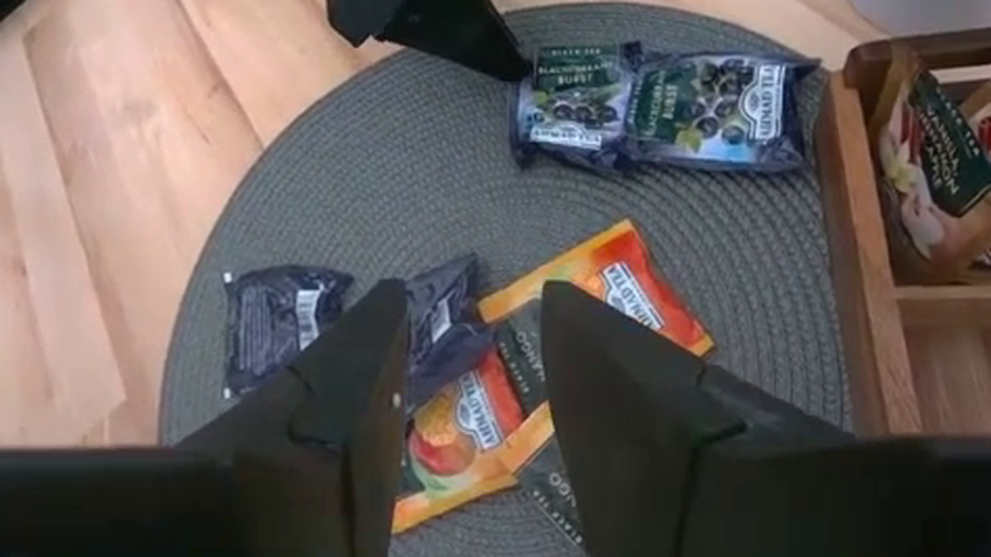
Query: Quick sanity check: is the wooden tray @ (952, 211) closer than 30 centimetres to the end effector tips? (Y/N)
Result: Y
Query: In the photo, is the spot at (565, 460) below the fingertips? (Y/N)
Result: Y
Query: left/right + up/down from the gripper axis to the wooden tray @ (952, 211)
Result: right by 15.3 centimetres, down by 2.1 centimetres
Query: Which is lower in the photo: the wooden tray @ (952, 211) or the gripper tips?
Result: the gripper tips
